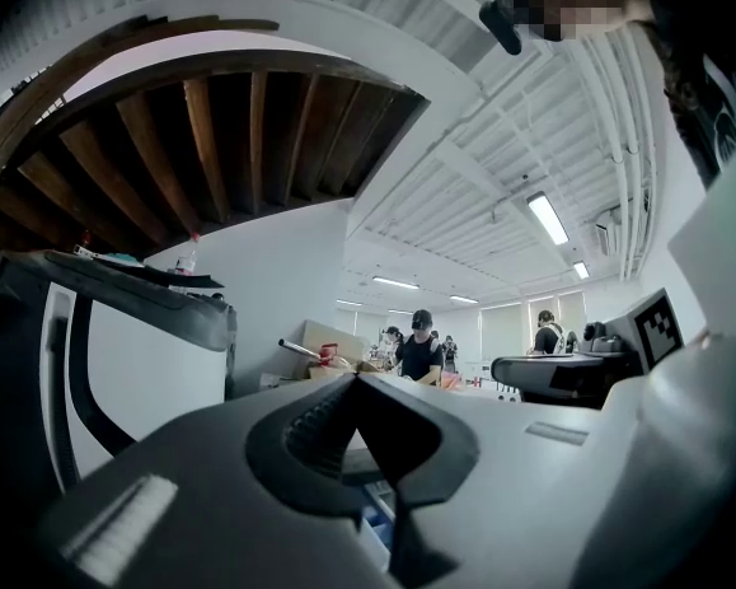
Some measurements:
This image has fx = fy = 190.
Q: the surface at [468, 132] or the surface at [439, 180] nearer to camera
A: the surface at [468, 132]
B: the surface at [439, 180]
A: A
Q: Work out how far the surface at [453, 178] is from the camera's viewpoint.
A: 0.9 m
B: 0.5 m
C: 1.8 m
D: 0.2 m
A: C
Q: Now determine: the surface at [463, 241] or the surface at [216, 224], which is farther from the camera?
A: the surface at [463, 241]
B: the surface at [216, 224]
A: A
